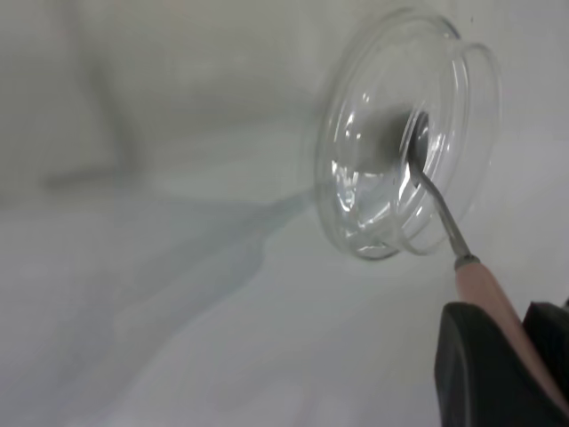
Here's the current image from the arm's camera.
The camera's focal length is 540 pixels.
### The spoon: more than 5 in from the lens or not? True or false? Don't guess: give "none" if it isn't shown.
true

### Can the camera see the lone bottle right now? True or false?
false

